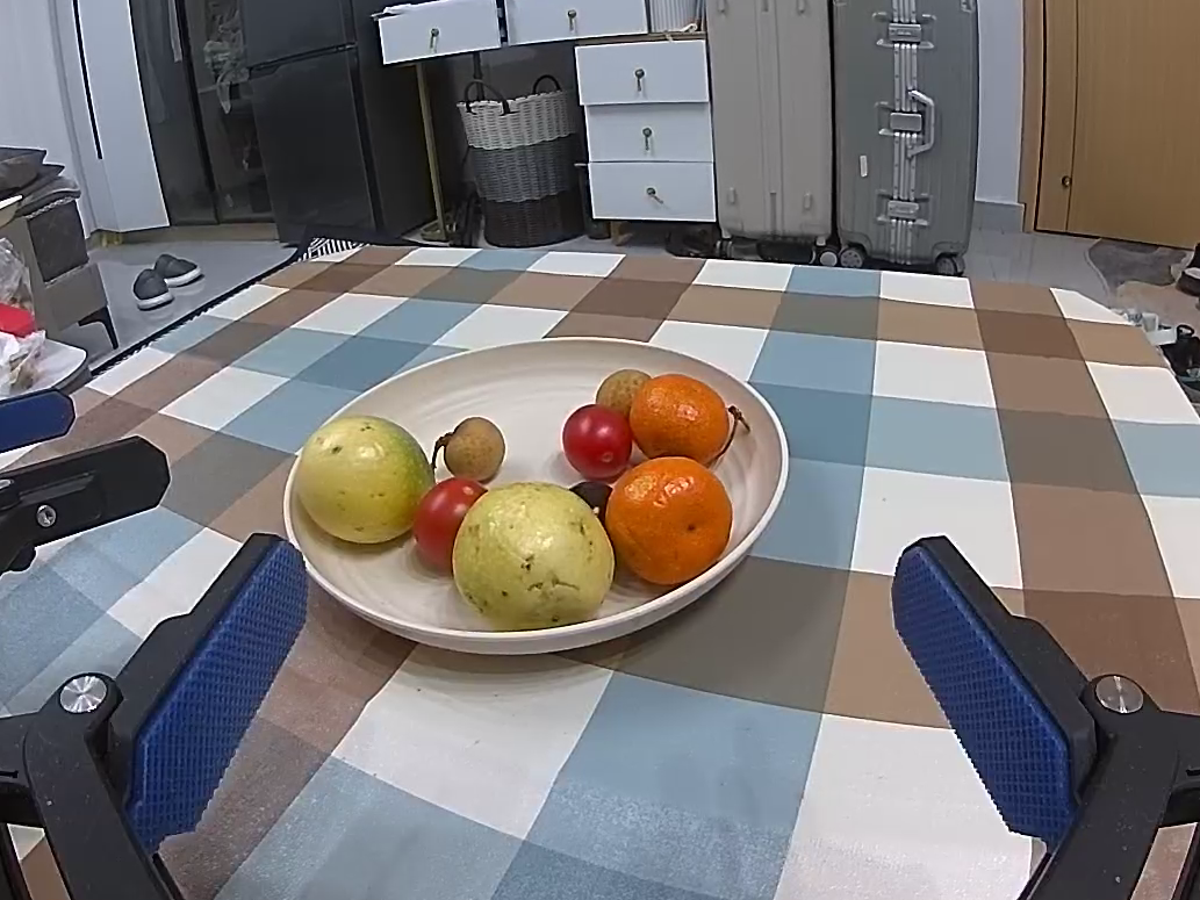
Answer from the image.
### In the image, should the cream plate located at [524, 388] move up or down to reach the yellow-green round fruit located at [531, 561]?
Down

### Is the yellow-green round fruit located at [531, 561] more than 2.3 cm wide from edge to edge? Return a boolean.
True

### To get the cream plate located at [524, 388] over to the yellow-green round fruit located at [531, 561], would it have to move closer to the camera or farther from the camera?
Closer

